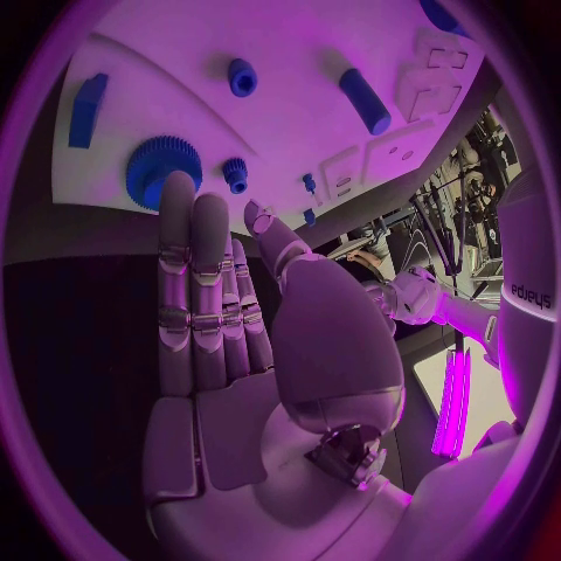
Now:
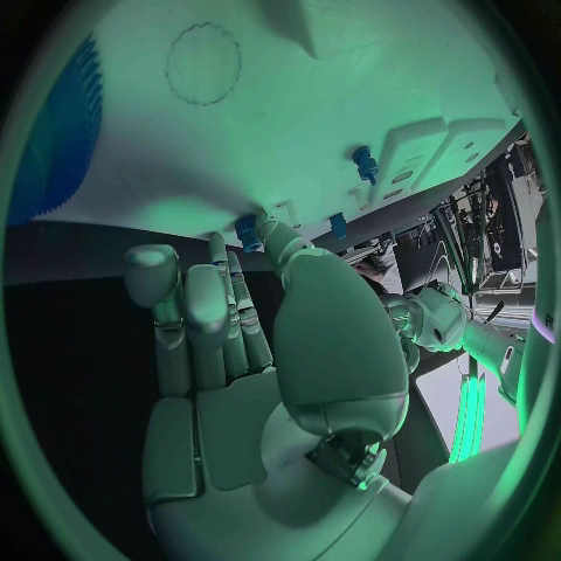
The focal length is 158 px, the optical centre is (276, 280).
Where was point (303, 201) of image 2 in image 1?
[280, 205]
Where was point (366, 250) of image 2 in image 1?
[360, 241]
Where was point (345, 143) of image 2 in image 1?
[294, 175]
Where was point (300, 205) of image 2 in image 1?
[279, 207]
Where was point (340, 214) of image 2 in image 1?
[310, 210]
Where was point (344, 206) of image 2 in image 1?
[310, 204]
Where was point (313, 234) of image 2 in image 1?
[295, 225]
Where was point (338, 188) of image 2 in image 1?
[300, 195]
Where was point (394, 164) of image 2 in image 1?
[329, 177]
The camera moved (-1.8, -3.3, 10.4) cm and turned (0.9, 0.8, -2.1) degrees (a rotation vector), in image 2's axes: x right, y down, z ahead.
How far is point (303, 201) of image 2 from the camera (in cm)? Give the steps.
Same point in image 1: (280, 205)
Lens distortion: too large to triangulate
Estimated depth: about 13.4 cm
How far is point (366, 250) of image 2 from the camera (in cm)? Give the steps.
Same point in image 1: (360, 241)
Lens distortion: too large to triangulate
Estimated depth: about 137.3 cm
